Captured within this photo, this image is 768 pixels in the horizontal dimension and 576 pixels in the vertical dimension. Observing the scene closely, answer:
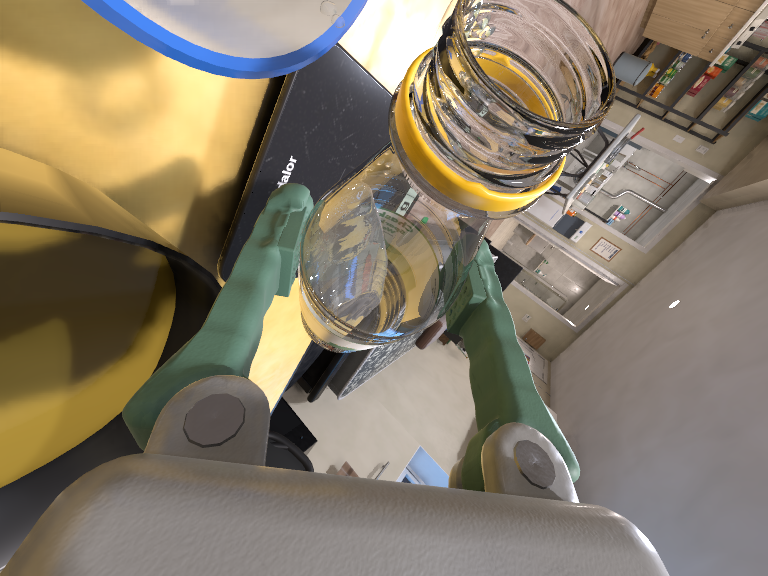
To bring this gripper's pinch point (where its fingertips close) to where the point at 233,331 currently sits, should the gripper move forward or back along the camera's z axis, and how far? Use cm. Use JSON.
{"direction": "back", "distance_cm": 6.6}

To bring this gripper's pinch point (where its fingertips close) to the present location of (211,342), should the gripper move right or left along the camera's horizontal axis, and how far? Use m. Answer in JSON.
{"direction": "left", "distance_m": 0.036}

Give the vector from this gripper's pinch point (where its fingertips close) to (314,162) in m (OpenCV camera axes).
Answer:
(-0.046, -0.064, 0.068)

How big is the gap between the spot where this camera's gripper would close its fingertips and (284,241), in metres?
0.050

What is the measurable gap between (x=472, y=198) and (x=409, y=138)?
0.014 meters

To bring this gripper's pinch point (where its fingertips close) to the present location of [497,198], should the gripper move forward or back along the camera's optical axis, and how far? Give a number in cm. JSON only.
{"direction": "back", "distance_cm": 8.8}

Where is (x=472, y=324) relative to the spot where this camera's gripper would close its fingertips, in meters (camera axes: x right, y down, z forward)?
(0.033, 0.034, -0.025)

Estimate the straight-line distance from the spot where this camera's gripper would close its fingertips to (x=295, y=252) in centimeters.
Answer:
4.8

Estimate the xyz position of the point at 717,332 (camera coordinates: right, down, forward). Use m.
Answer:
(2.427, 0.324, 2.177)

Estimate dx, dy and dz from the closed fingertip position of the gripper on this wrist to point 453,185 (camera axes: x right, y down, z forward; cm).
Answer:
(1.2, 0.5, -8.8)

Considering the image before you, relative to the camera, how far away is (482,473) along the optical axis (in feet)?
0.217

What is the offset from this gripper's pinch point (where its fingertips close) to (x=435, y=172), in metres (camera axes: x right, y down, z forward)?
(0.009, 0.003, -0.088)

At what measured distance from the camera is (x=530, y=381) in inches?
3.34

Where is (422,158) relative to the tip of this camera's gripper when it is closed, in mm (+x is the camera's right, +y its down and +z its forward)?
(7, 1, -88)

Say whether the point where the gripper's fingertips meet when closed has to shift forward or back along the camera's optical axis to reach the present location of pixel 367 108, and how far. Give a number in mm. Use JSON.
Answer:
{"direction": "forward", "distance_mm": 71}

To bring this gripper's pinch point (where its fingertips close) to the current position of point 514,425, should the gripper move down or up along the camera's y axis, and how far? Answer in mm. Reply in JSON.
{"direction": "down", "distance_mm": 53}

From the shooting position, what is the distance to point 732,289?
2.412 meters

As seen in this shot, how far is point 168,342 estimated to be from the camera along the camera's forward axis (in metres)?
0.182
